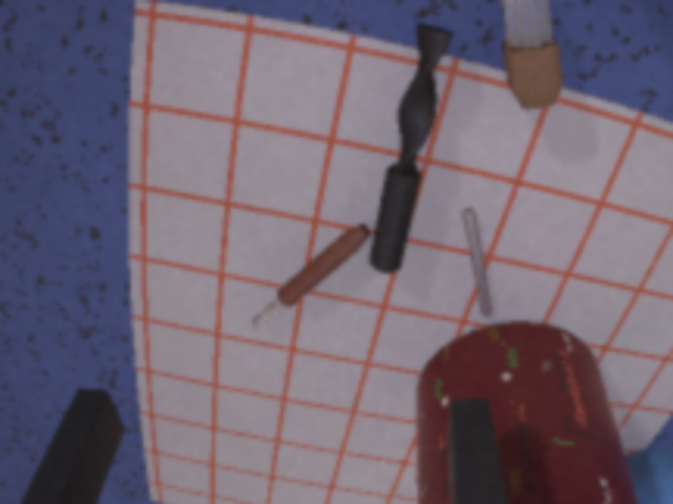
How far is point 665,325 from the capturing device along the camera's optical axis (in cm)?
21.2

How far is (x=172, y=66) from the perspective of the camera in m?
0.18

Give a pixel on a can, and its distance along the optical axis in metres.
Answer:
(546, 486), 0.154 metres

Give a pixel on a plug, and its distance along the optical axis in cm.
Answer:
(316, 272), 20.4 cm

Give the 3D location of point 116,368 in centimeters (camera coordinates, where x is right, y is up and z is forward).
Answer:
(-9.6, -4.9, 25.4)

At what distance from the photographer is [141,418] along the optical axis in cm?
27.0

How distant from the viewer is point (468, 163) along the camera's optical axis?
0.18 meters

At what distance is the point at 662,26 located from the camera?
15.3 centimetres

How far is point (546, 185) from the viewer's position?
0.609 feet

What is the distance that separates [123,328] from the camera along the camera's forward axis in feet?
0.79

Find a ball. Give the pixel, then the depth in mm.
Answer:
(671,502), 212 mm

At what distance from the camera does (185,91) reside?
0.590ft
